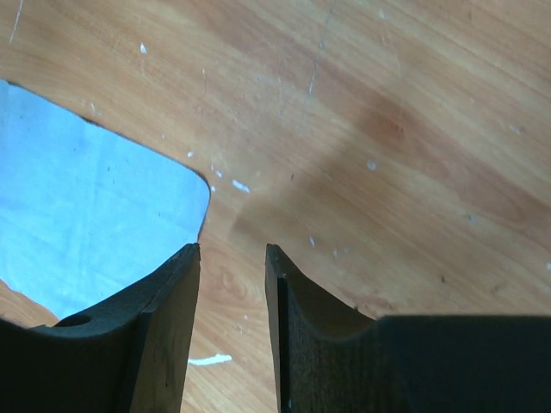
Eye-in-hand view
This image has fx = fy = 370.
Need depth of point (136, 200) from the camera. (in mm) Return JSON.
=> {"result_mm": 179}
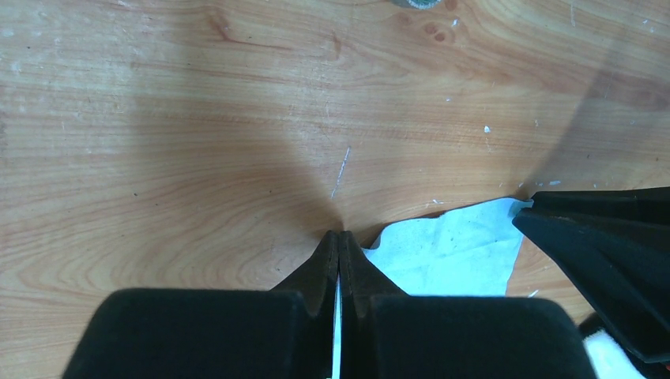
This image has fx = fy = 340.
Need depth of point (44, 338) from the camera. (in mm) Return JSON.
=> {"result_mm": 126}
